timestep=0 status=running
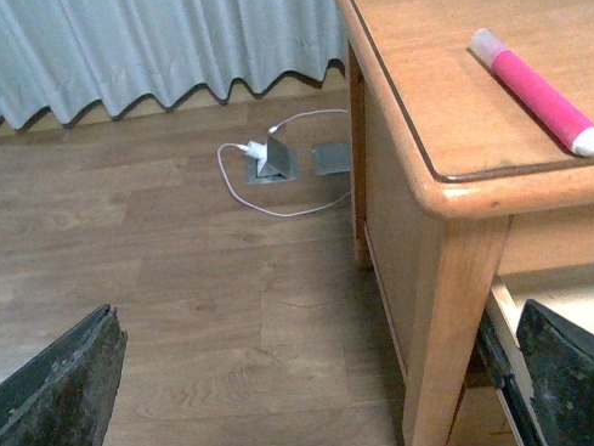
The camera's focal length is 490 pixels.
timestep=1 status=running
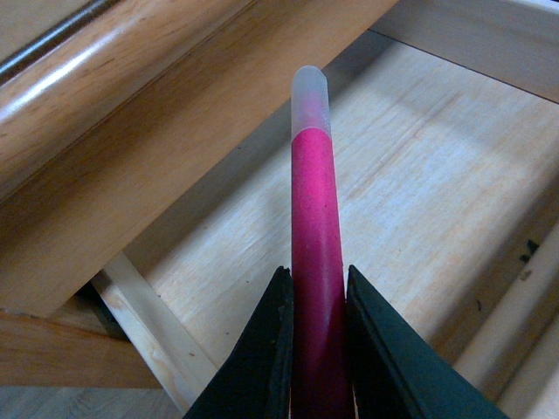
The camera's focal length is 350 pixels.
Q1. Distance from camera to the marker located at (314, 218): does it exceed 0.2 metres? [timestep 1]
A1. nope

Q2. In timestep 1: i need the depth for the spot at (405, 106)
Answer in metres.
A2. 0.326 metres

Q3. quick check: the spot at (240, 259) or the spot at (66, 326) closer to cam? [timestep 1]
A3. the spot at (66, 326)

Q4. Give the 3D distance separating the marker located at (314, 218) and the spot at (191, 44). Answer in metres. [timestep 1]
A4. 0.074 metres

